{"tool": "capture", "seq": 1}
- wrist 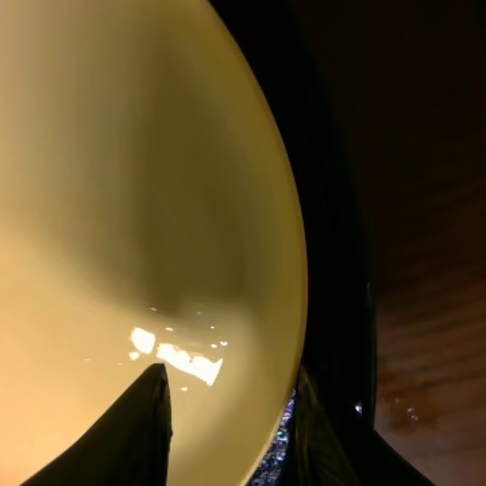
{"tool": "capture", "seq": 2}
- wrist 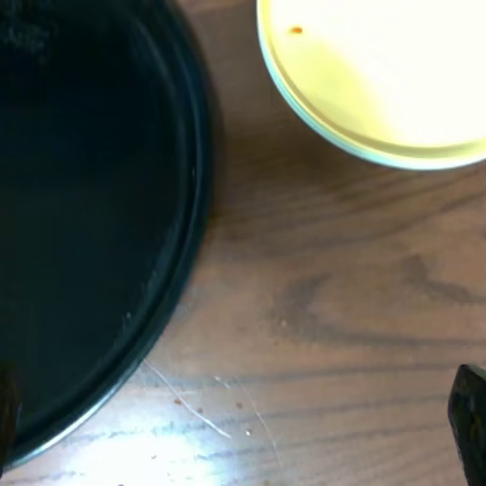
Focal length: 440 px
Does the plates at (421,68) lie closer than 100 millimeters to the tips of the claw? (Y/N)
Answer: N
